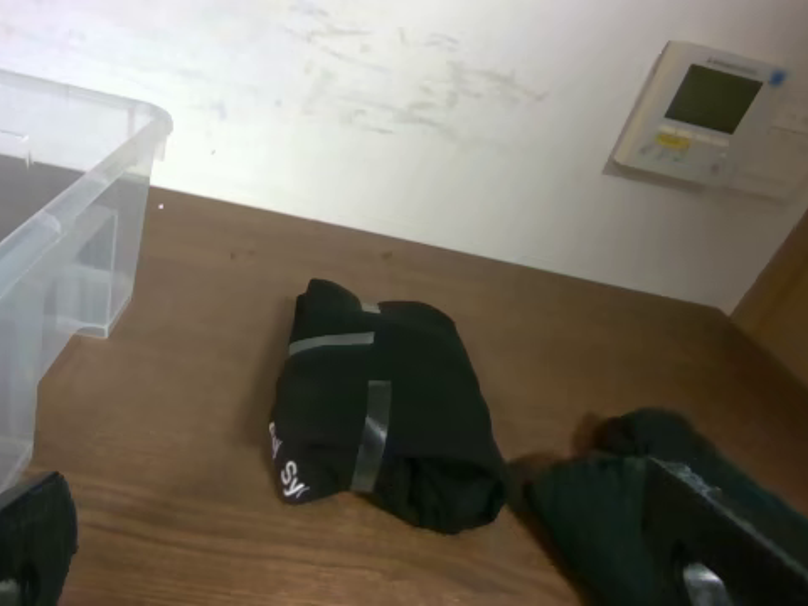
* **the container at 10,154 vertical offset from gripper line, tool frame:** 7 mm up
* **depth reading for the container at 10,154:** 383 mm
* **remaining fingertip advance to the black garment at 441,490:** 147 mm
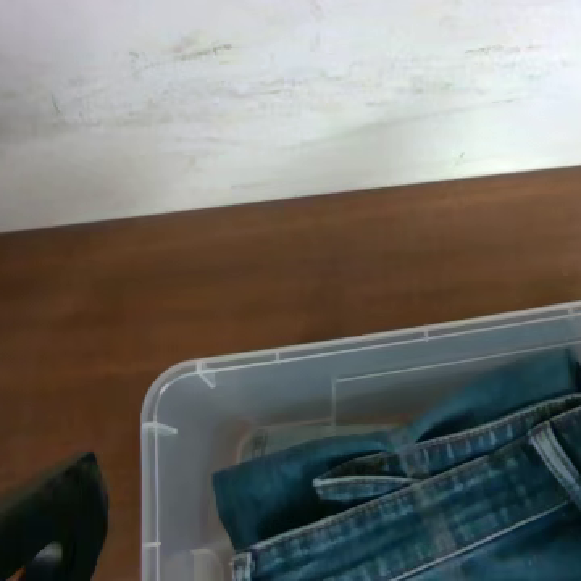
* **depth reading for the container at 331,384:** 315 mm
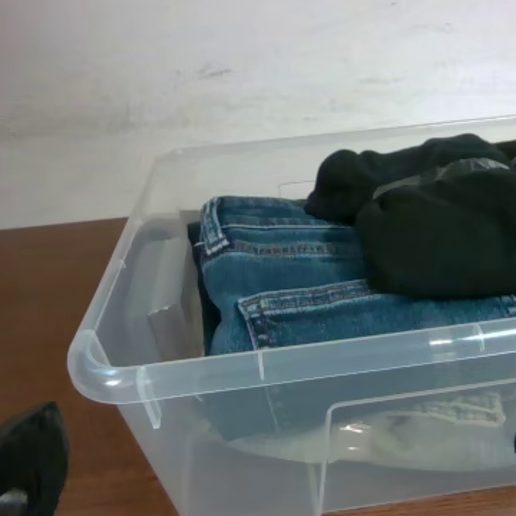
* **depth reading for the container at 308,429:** 208 mm
